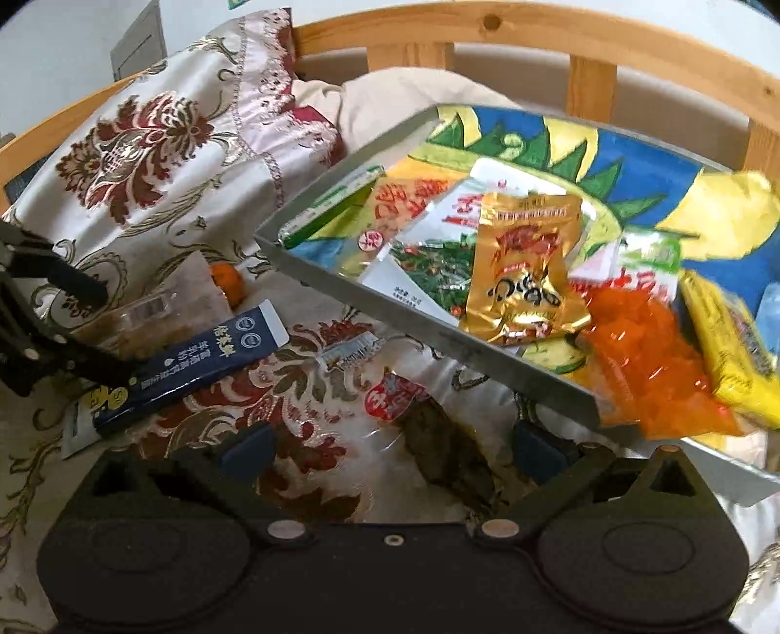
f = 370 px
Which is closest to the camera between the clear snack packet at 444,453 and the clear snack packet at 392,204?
The clear snack packet at 444,453.

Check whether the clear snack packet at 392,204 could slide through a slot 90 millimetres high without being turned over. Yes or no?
Yes.

